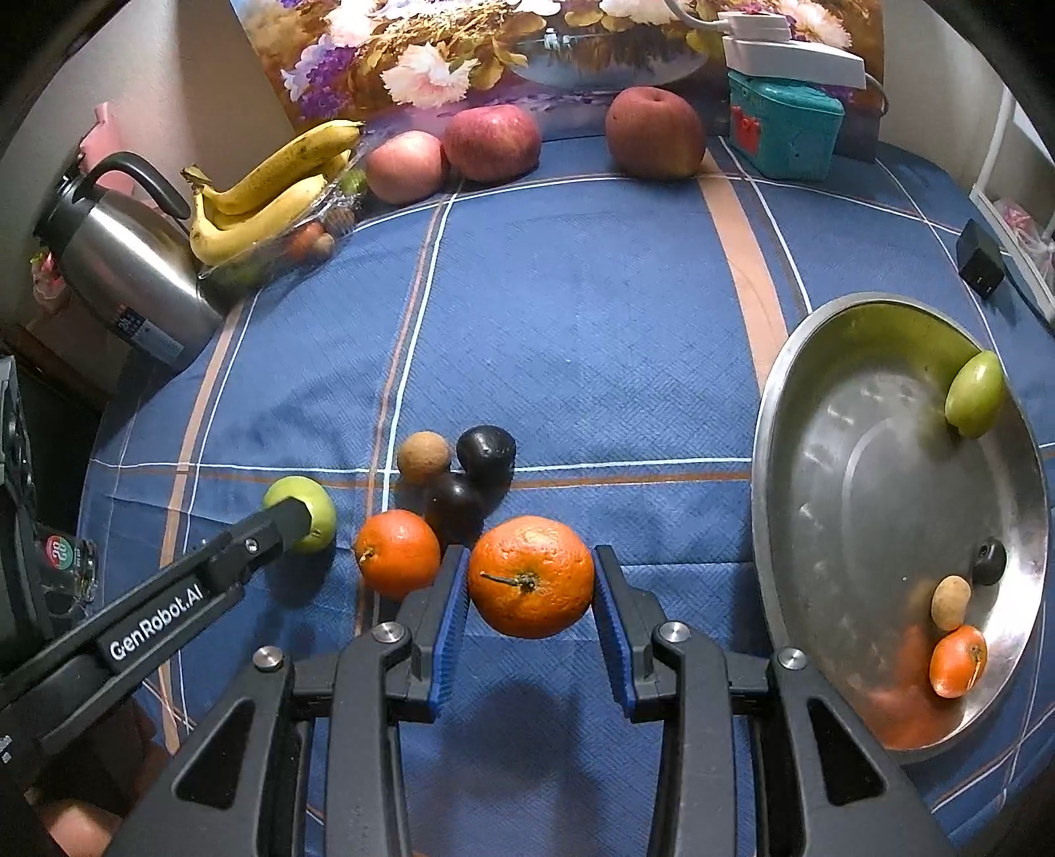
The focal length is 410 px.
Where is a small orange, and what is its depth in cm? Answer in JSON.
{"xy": [529, 566], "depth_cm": 10.3}
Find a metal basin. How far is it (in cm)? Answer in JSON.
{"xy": [870, 501], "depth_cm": 14.2}
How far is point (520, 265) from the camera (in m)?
0.232
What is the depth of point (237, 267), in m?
0.278
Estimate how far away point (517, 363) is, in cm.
20.8
